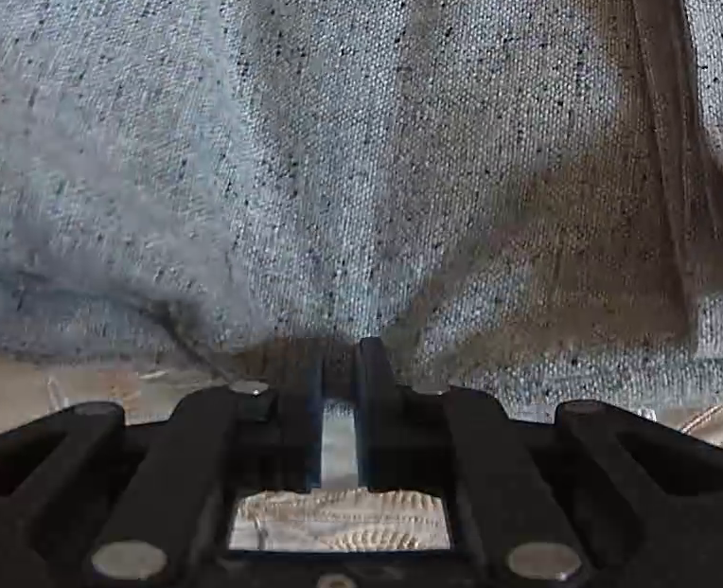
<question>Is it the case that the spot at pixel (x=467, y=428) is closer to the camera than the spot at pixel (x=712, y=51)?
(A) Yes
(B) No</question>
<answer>A</answer>
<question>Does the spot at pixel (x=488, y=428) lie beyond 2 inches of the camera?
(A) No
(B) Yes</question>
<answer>B</answer>
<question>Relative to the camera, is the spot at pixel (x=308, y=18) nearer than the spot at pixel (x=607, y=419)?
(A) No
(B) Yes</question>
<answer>A</answer>
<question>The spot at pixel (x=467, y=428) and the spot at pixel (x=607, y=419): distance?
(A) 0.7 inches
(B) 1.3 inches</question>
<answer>A</answer>
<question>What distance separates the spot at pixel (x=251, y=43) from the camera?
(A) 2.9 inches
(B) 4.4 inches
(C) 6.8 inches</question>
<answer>C</answer>
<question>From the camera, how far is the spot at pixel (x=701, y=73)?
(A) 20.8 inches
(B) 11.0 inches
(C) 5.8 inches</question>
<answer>C</answer>
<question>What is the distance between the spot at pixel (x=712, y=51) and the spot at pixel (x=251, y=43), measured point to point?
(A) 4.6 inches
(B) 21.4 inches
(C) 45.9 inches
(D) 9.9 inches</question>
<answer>A</answer>
